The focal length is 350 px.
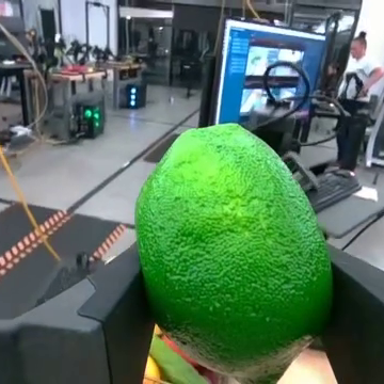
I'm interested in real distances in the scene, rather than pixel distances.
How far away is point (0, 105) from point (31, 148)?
98.1 cm

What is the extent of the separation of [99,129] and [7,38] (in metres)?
1.488

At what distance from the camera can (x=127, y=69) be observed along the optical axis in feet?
18.687

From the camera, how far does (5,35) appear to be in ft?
13.082

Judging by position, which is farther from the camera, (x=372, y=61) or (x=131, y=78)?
(x=131, y=78)

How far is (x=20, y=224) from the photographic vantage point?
8.797 ft

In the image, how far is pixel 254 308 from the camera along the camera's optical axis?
7.4cm

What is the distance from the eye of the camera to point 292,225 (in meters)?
0.079

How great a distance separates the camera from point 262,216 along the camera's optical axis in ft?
0.252

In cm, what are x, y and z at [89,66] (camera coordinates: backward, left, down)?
(-516.1, 152.2, -185.7)

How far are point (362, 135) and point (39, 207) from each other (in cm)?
298.5

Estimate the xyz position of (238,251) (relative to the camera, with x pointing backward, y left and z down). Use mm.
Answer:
(-74, -10, 13)

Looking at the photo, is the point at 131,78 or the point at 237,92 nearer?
the point at 237,92

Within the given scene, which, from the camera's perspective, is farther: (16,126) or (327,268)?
(16,126)

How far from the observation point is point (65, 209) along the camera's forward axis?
296.6 cm

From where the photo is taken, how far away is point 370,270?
0.257 feet

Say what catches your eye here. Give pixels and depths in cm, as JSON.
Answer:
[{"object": "lime", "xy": [233, 247], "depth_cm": 7.4}]

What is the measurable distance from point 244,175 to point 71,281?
1336mm
